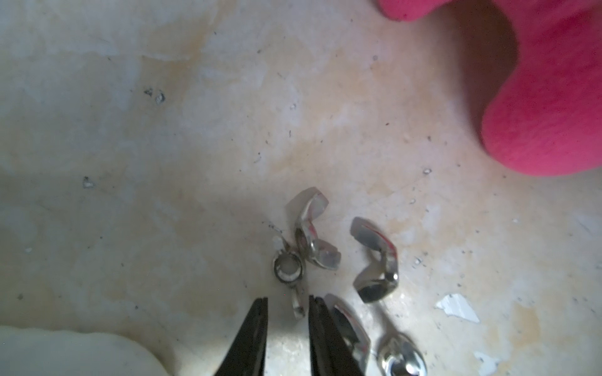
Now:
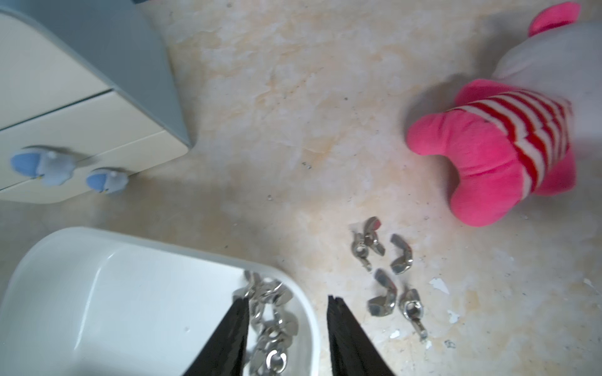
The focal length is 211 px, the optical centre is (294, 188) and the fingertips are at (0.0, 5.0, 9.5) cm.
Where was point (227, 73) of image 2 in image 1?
out of view
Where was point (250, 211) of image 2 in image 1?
[52, 217]
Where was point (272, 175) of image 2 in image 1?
[84, 130]
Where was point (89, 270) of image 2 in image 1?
out of view
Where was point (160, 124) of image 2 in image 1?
out of view
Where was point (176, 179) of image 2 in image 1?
out of view
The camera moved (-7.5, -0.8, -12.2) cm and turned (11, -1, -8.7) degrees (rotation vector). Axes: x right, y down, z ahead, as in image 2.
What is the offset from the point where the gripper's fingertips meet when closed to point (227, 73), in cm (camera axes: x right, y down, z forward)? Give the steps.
In image 1: out of view, so can't triangulate
Depth ≈ 25.4 cm
Right of the camera ≈ -8.1 cm
Down from the camera ≈ -13.0 cm
From the fingertips = (right, down, depth) - fingertips = (-8.1, -13.0, 25.4) - (0.0, 5.0, 9.5) = (-8.1, -18.0, 15.9) cm
Between the fingers? no
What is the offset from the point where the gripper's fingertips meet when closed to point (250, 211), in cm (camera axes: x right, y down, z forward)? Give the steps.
In image 1: (52, 217)
Lens distortion: small
Corrected for the turn = (52, 217) rotated by (-11, 1, 8.7) degrees = (49, 221)
Shift in x = 49 - 250 = -201 px
Pixels from centre = 49 - 294 = -245 px
Depth = (focal length × move right - pixels from centre × move ahead) / shift = (211 × (-7.5) - (-245) × (-12.2)) / (-201) = (-1582.5 - 2989) / (-201) = -4571.5 / (-201) = 22.7 cm
Right of the camera ≈ -4.7 cm
Down from the camera ≈ 2.3 cm
From the fingertips = (right, down, depth) - fingertips = (-4.7, 2.3, 22.7) - (0.0, 5.0, 9.5) = (-4.7, -2.7, 13.2) cm
Between the fingers? no
